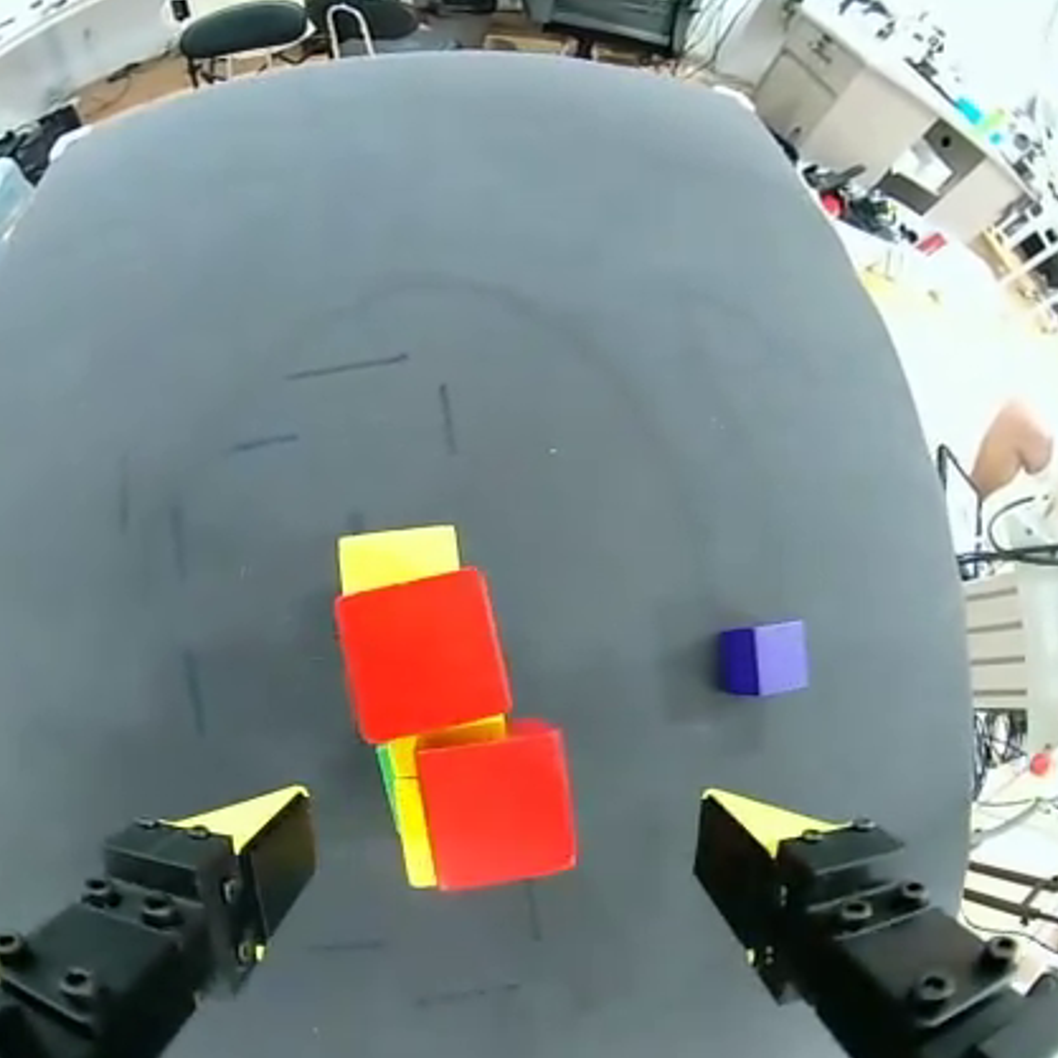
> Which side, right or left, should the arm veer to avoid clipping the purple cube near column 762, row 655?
left
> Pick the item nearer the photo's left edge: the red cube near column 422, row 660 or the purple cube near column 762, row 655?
the red cube
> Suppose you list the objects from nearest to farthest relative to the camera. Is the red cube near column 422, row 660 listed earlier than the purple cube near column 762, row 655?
yes
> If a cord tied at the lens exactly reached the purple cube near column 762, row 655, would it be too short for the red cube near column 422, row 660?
no
